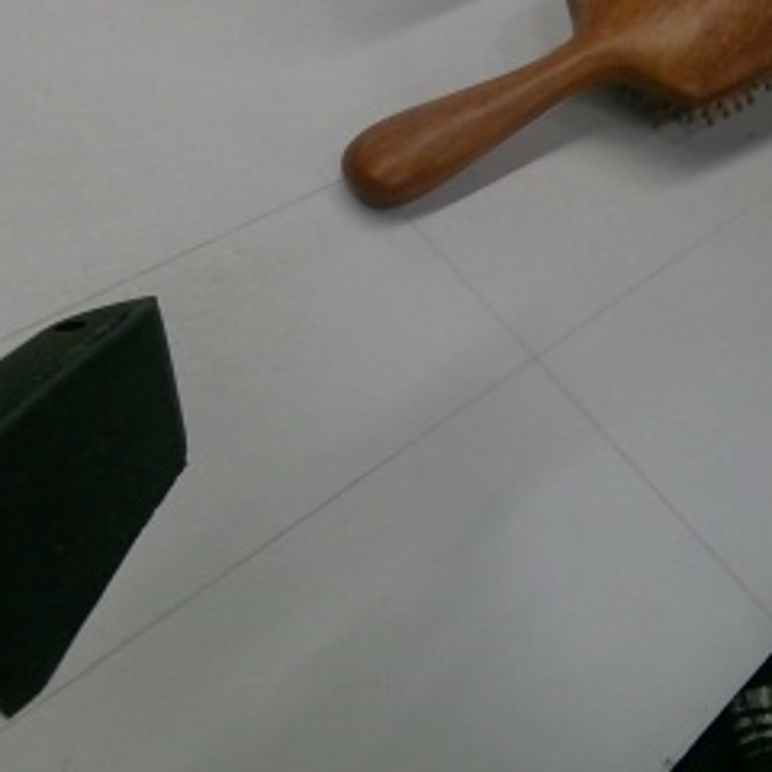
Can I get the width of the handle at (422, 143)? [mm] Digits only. 23
